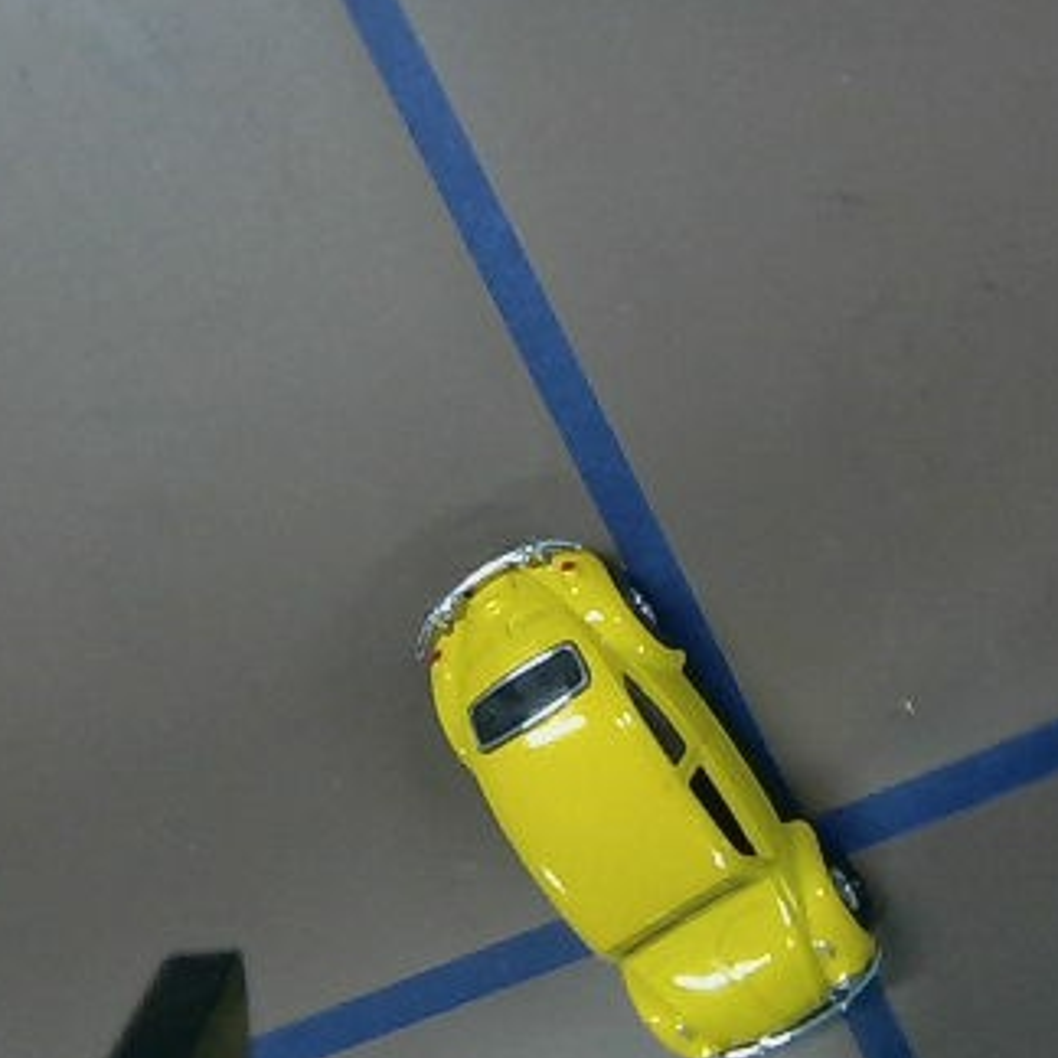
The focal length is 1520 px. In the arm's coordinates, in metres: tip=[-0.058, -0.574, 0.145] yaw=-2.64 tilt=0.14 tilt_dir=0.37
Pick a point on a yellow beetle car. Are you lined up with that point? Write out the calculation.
Yellow beetle car: pixel (615, 775)
Where the gripper would land: (753, 646)
Error right in the picture ≈ -0.024 m
Error up in the picture ≈ -0.017 m
Picture right, in the arm's axes = (cos(yaw), sin(yaw)) = (cos(-2.64), sin(-2.64)) = (-0.877, -0.481)
Picture up, in the arm's axes = (-sin(yaw), cos(yaw)) = (0.481, -0.877)
Move = error right * picture right + error up * picture up = -0.024 * (-0.877, -0.481) + (-0.017) * (0.481, -0.877) = (0.013, 0.026) m
New position = tip + move = (-0.058, -0.574) + (0.013, 0.026) = (-0.045, -0.548) m
Length of the move = sqrt(0.013^2 + 0.026^2) = 0.029 m
Lined up (within 0.02 m)? 0.029 >= 0.02, so no
